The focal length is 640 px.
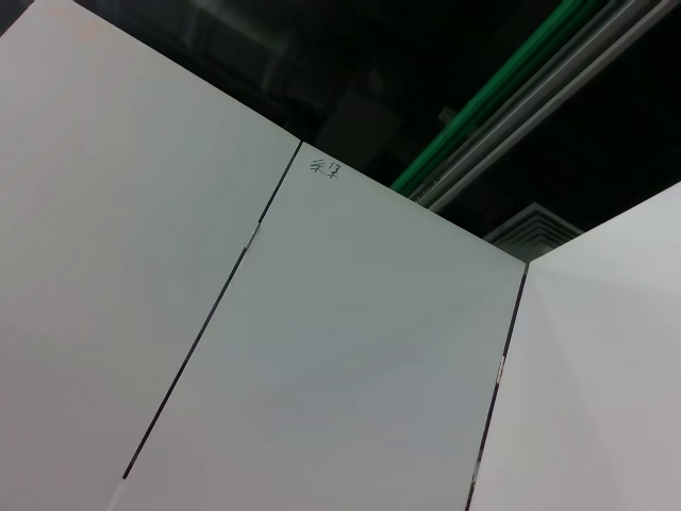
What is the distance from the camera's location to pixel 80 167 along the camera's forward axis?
0.812 meters

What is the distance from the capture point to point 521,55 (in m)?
2.086

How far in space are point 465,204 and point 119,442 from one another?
94.29 inches

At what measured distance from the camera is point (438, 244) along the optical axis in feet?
3.177

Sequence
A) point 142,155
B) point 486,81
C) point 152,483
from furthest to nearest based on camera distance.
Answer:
point 486,81, point 142,155, point 152,483

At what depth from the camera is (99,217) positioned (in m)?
0.796

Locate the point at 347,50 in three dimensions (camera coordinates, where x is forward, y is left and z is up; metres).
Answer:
(2.504, 0.001, 0.801)

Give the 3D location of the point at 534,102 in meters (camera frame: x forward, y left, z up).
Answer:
(2.136, -0.616, 0.510)

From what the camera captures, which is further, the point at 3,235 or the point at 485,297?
the point at 485,297

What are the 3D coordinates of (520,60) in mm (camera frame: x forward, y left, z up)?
(2094, -559, 637)

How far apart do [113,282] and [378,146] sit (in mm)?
2158

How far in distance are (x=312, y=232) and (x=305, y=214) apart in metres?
0.029

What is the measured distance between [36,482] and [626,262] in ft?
2.322

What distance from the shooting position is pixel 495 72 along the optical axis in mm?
2356

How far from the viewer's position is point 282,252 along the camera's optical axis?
0.869 metres

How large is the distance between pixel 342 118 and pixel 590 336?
84.12 inches

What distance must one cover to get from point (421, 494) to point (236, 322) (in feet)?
1.035

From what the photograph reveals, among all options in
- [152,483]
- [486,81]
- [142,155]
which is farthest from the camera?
[486,81]

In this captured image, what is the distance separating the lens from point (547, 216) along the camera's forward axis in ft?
9.222

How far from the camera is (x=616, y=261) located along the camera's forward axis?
2.666ft

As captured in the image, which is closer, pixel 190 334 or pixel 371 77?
pixel 190 334

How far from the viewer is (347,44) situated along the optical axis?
2479mm

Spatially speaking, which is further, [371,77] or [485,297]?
[371,77]
